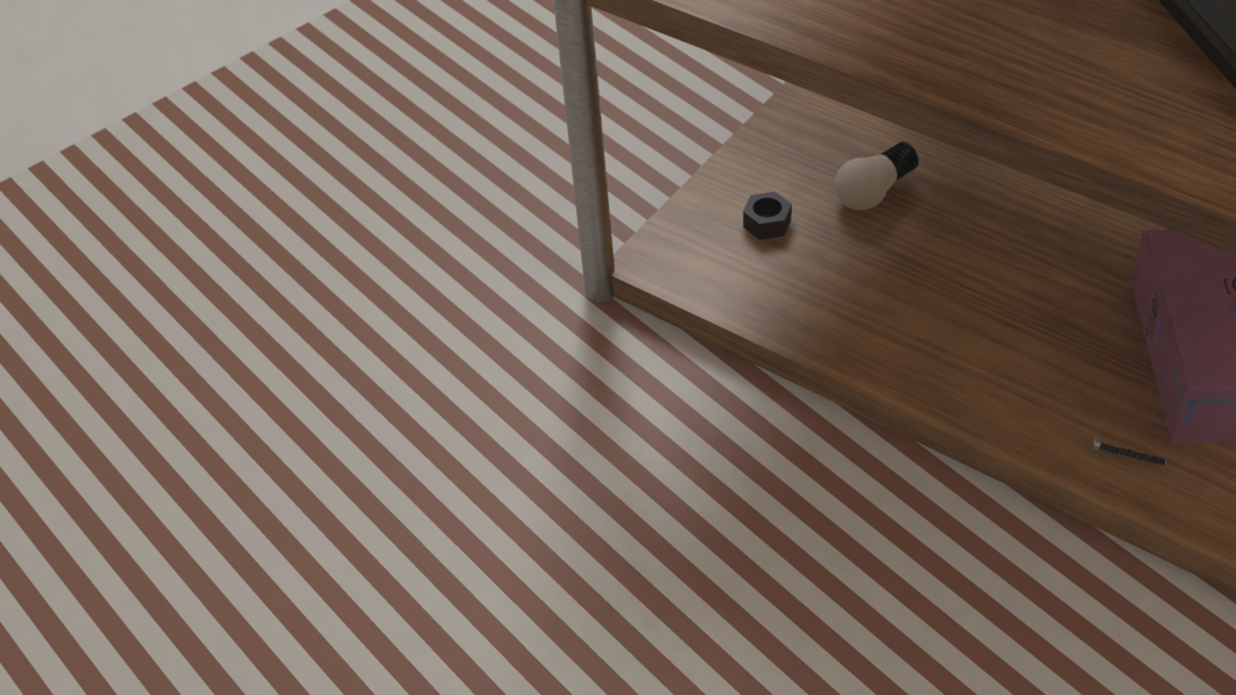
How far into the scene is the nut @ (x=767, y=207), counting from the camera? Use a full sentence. The camera is separated from the nut @ (x=767, y=207) by 619 mm.
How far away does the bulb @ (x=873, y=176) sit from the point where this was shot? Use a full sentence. Judging by eye, the bulb @ (x=873, y=176) is 607 mm from the camera.
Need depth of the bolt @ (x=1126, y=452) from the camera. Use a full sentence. The estimated depth of the bolt @ (x=1126, y=452) from the camera is 531 mm.
